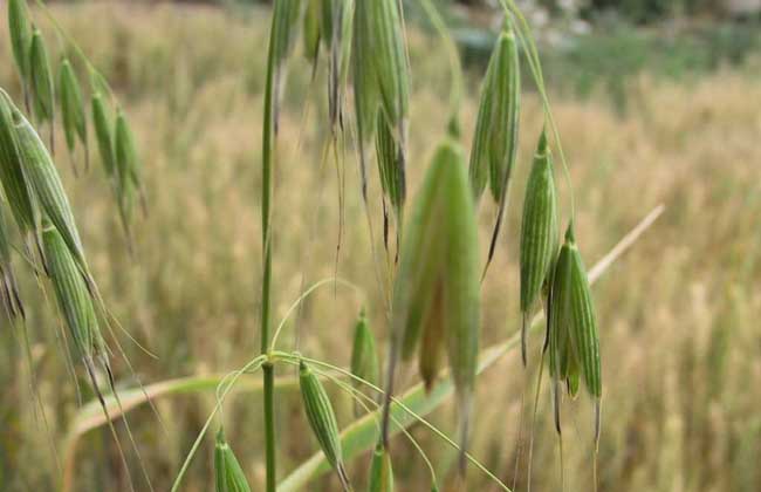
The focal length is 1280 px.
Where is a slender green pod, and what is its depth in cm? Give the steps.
Location: (443, 272)
Edge pixels: (440, 145), (461, 448)
Apparent span = sqrt((461 - 440)^2 + (448 - 145)^2) = 304 px
Real span: about 2.5 cm
Distance = focal length * real span / apparent span = 1280 * 2.5 / 304 = 10.5 cm
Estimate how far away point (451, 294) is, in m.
0.106
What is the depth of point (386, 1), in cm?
12.4
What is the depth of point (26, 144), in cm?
13.6
